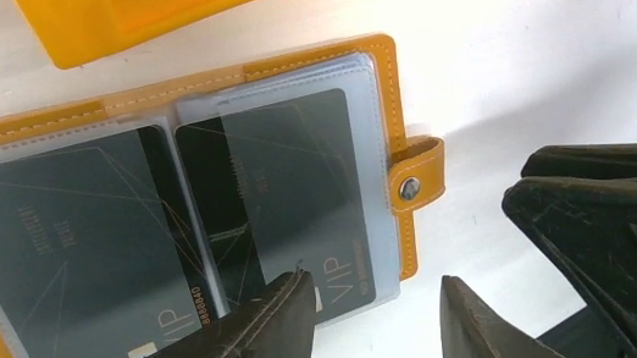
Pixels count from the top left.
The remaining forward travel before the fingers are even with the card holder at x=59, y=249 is 0.6 cm.
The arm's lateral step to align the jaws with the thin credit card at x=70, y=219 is 8.6 cm to the left.
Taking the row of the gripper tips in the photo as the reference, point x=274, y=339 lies below it.
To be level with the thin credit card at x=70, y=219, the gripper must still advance 1.2 cm.
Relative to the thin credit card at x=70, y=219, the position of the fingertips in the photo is lower.
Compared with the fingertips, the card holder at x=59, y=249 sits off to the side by 8.9 cm to the left.
